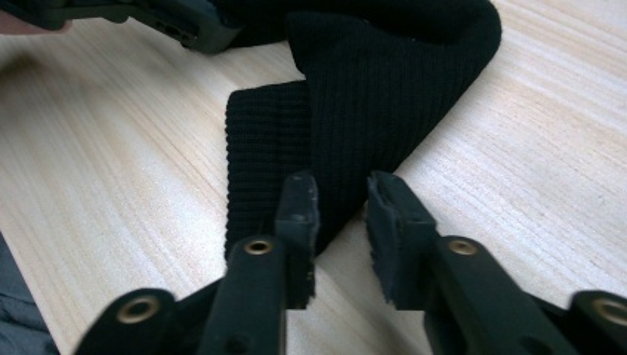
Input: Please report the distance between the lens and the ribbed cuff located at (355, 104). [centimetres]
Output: I'd say 10 cm.
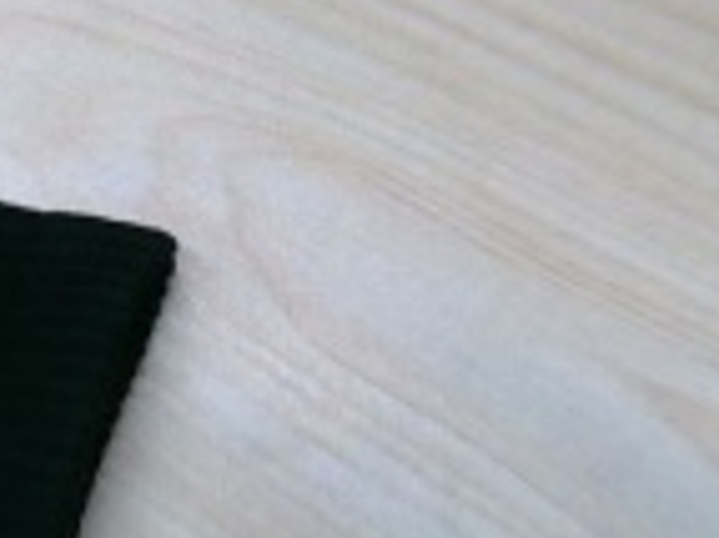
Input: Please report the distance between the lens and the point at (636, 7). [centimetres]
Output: I'd say 20 cm.
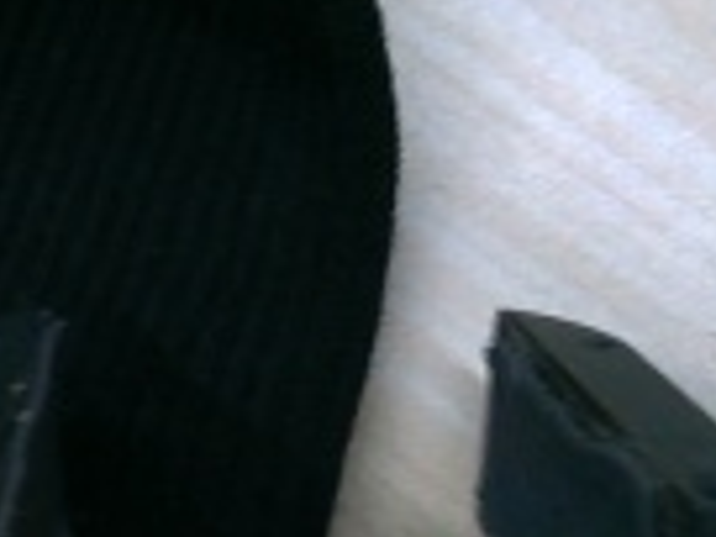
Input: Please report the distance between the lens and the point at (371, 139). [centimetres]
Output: I'd say 11 cm.
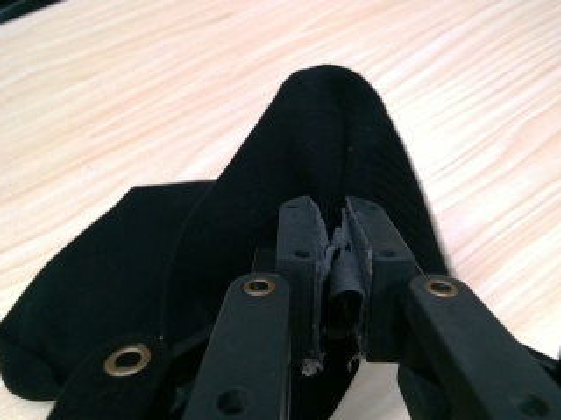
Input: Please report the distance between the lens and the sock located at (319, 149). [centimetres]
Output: I'd say 12 cm.
